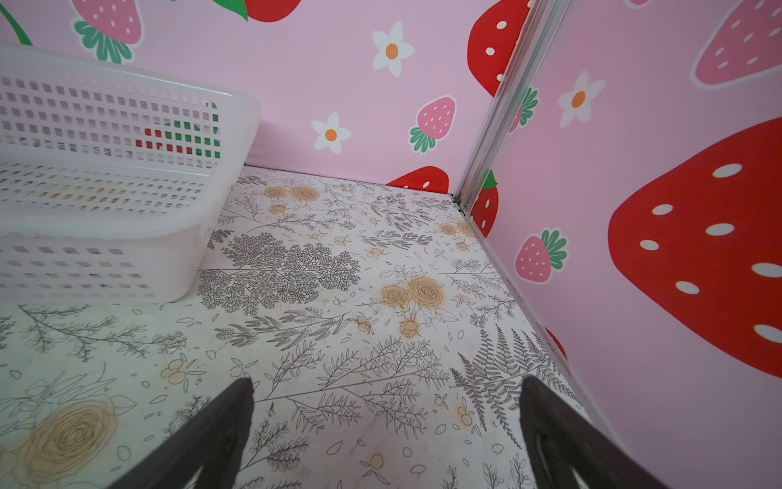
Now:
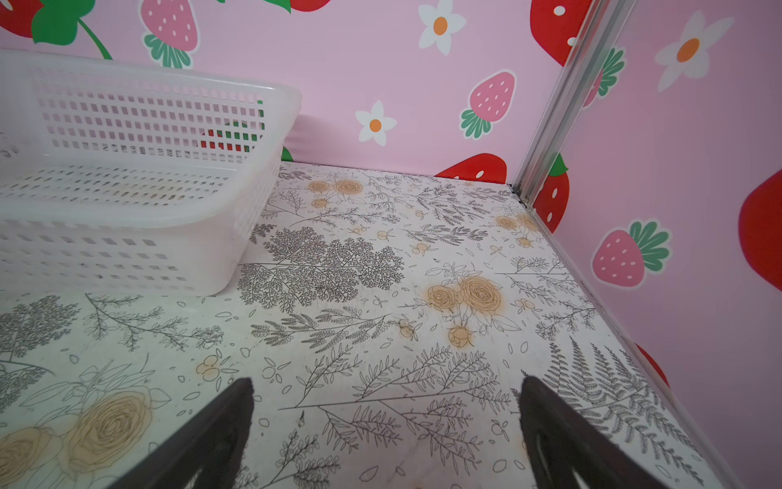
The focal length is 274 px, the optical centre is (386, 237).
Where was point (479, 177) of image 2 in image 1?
[425, 187]
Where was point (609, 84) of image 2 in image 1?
[527, 116]
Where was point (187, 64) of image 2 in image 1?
[128, 57]
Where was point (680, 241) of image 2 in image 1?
[574, 246]
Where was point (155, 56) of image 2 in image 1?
[88, 45]
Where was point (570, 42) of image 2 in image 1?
[498, 77]
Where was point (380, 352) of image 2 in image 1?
[341, 346]
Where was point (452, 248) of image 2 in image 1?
[402, 252]
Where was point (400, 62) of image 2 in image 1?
[355, 79]
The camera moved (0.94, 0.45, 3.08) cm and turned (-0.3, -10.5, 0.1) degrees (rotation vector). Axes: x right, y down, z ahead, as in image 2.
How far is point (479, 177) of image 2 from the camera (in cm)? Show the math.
In image 1: (425, 187)
Lens distortion: small
With the camera's turn undone = (425, 187) rotated by (0.3, 10.5, -0.1) degrees = (478, 183)
Parallax in y = 183 - 177 = 6 px, too small to triangulate
Depth by eye ≈ 49.5 cm
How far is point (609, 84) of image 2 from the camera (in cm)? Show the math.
In image 1: (527, 116)
Lens distortion: small, but non-square pixels can throw off triangulation
Depth by eye ≈ 35.2 cm
